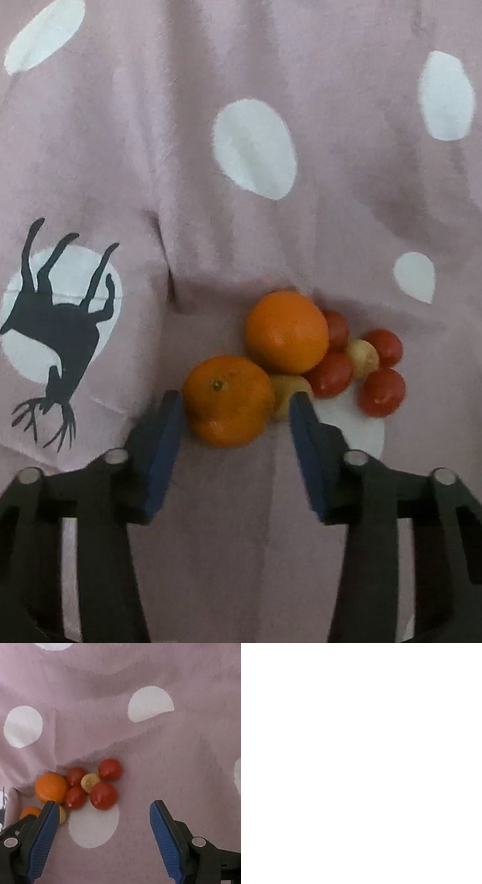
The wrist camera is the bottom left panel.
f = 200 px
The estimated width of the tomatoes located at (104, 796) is 3 centimeters.
